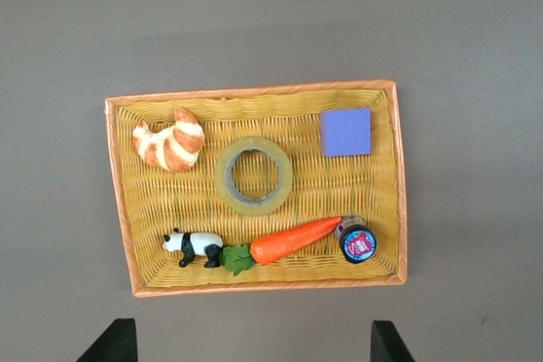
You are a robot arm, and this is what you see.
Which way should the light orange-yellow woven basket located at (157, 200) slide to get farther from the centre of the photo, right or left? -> left
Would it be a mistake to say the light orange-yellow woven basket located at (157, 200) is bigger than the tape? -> no
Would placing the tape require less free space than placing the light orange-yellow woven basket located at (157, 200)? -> yes
